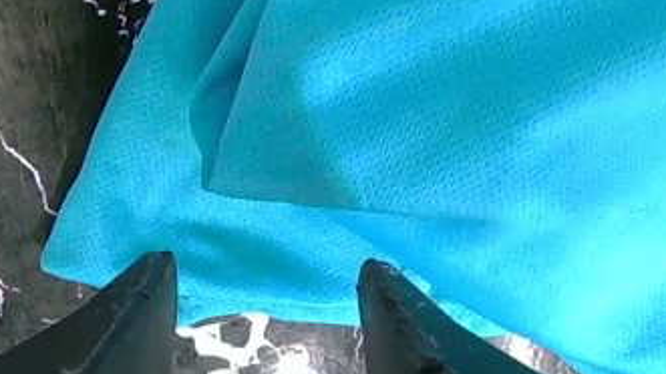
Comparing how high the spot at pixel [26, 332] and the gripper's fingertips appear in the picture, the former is lower.
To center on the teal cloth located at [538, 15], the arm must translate right.
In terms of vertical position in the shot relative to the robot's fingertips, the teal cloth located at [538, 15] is further up.
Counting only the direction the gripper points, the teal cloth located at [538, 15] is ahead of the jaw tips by 37 millimetres.
